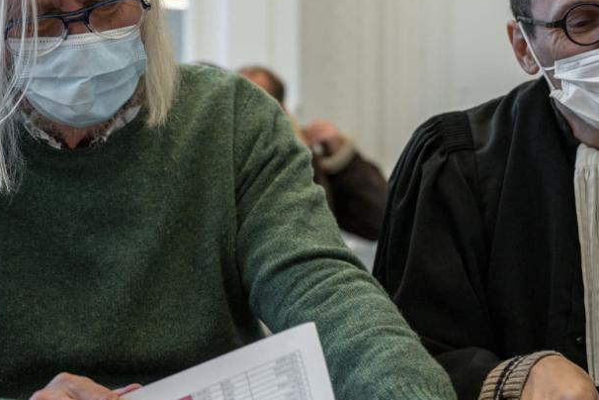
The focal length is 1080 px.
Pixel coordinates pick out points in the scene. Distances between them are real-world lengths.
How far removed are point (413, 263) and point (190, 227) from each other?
1.21ft

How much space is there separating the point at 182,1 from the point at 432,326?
13.5ft

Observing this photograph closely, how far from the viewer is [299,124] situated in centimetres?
489

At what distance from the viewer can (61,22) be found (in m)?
1.56

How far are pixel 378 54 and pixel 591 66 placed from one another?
156 inches

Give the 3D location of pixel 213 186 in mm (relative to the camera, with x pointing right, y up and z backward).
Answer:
(-131, 21, -1653)

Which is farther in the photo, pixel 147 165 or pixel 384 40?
pixel 384 40

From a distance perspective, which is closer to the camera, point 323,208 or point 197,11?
point 323,208

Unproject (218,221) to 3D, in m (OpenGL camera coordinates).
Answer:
(-0.12, -0.03, -1.64)

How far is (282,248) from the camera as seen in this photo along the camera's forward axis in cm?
156

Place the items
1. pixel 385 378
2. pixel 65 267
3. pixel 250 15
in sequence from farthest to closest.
pixel 250 15, pixel 65 267, pixel 385 378

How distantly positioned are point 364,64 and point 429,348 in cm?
406

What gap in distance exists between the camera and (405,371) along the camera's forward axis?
1.32 m

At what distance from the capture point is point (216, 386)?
1267mm

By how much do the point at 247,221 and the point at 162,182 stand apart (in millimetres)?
140

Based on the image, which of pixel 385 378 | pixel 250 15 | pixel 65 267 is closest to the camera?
pixel 385 378

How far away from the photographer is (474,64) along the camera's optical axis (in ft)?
18.4

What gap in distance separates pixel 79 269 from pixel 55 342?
0.11 m

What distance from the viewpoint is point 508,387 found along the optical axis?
4.68 feet

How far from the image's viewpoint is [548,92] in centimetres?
183

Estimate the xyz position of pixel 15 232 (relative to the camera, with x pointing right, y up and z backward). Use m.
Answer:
(-0.41, -0.05, -1.59)

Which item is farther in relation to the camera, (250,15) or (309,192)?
(250,15)

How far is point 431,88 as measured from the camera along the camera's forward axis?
18.5 feet
